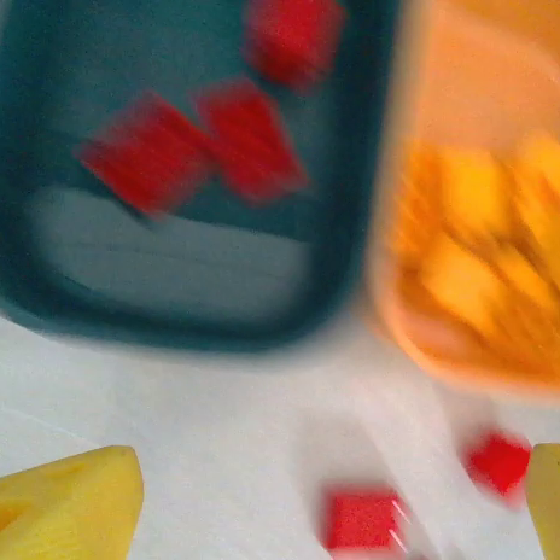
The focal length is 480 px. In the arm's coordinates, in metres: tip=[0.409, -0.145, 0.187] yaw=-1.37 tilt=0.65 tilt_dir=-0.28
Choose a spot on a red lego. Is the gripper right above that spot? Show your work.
Red lego: pixel (293, 35)
Spot straight below the gripper: (225, 391)
Error right in the picture ~ 0.025 m
Error up in the picture ~ 0.180 m
Picture right, in the arm's axes = (cos(yaw), sin(yaw)) = (cos(-1.37), sin(-1.37)) = (0.199, -0.980)
Picture up, in the arm's axes = (-sin(yaw), cos(yaw)) = (0.980, 0.199)
Move = error right * picture right + error up * picture up = 0.025 * (0.199, -0.980) + 0.180 * (0.980, 0.199) = (0.181, 0.011) m
New position = tip + move = (0.409, -0.145) + (0.181, 0.011) = (0.590, -0.134) m
Distance to move = sqrt(0.181**2 + 0.011**2) = 0.181 m
Lined up (within 0.02 m)? 0.181 >= 0.02, so no
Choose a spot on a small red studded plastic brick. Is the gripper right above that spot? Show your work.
Small red studded plastic brick: pixel (363, 519)
Spot straight below the gripper: (225, 391)
Error right in the picture ~ 0.072 m
Error up in the picture ~ -0.069 m
Picture right, in the arm's axes = (cos(yaw), sin(yaw)) = (cos(-1.37), sin(-1.37)) = (0.199, -0.980)
Picture up, in the arm's axes = (-sin(yaw), cos(yaw)) = (0.980, 0.199)
Move = error right * picture right + error up * picture up = 0.072 * (0.199, -0.980) + (-0.069) * (0.980, 0.199) = (-0.053, -0.084) m
New position = tip + move = (0.409, -0.145) + (-0.053, -0.084) = (0.356, -0.229) m
Distance to move = sqrt((-0.053)**2 + (-0.084)**2) = 0.099 m
Lined up (within 0.02 m)? 0.099 >= 0.02, so no
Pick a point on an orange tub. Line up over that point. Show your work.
Orange tub: pixel (493, 71)
Spot straight below the gripper: (225, 391)
Error right in the picture ~ 0.169 m
Error up in the picture ~ 0.202 m
Picture right, in the arm's axes = (cos(yaw), sin(yaw)) = (cos(-1.37), sin(-1.37)) = (0.199, -0.980)
Picture up, in the arm's axes = (-sin(yaw), cos(yaw)) = (0.980, 0.199)
Move = error right * picture right + error up * picture up = 0.169 * (0.199, -0.980) + 0.202 * (0.980, 0.199) = (0.232, -0.125) m
New position = tip + move = (0.409, -0.145) + (0.232, -0.125) = (0.641, -0.270) m
Distance to move = sqrt(0.232**2 + (-0.125)**2) = 0.264 m
Lined up already (within 0.02 m)? 0.264 >= 0.02, so no
